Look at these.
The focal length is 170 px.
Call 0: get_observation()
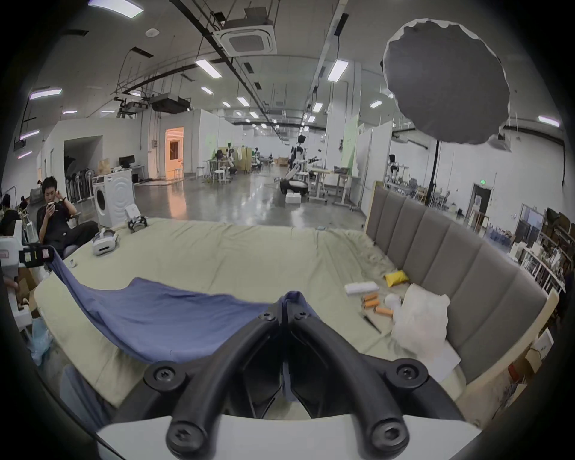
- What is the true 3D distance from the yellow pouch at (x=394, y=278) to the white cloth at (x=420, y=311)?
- approximately 30.2 cm
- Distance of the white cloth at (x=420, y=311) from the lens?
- approximately 35.2 cm
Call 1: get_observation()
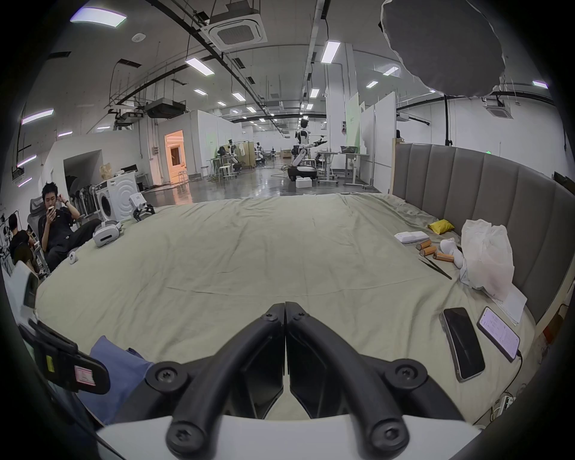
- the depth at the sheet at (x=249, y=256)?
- approximately 45.4 cm
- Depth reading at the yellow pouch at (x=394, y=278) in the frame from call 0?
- approximately 63.8 cm
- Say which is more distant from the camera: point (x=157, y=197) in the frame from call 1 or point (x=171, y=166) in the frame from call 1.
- point (x=171, y=166) in the frame from call 1
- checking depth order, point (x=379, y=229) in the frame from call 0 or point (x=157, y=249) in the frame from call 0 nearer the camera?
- point (x=157, y=249) in the frame from call 0
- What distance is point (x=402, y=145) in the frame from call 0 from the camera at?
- approximately 662.8 cm
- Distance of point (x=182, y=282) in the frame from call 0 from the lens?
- approximately 55.7 cm
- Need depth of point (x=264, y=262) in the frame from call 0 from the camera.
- approximately 75.4 cm
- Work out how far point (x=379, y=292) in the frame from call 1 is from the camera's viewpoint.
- approximately 30.8 cm
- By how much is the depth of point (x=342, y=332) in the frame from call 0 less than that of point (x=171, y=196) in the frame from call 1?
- 358.5 cm
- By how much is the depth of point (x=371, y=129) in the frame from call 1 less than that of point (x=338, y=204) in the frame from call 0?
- 93.0 cm
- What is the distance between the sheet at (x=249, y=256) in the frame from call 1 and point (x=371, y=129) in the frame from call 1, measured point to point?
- approximately 367.1 cm
